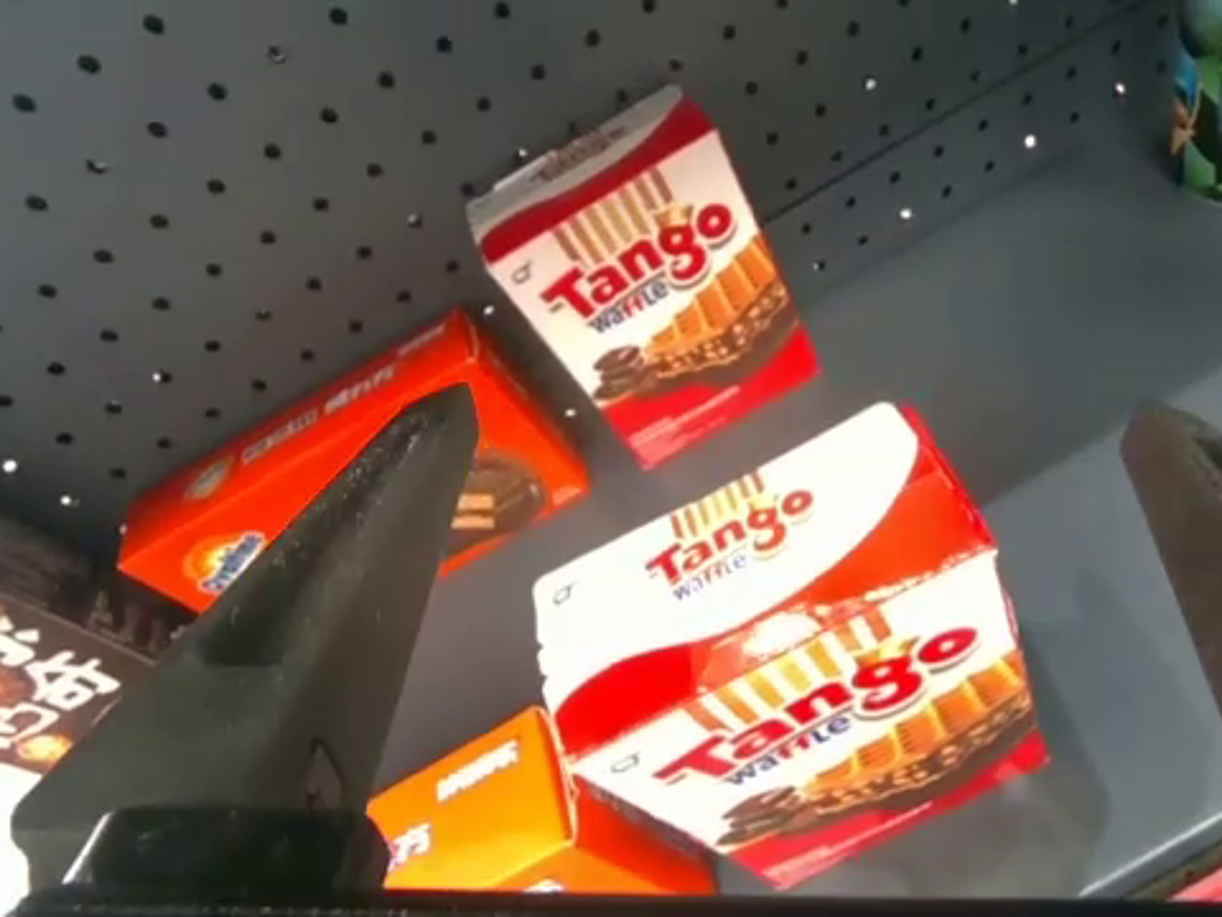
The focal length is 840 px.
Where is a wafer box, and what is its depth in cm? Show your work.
Position in the image: (793, 701)
Endpoints: (572, 768), (994, 569)
Size in pixels = √((994 − 572)² + (768 − 569)²) = 467 px
True size ≈ 9.5 cm
Depth = focal length × true size ÷ size in pixels = 840 × 9.5 ÷ 467 = 17.1 cm
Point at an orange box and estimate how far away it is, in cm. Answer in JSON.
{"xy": [220, 508], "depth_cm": 34.0}
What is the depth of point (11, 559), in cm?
33.8
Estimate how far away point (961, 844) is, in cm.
26.1
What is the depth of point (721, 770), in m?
0.197
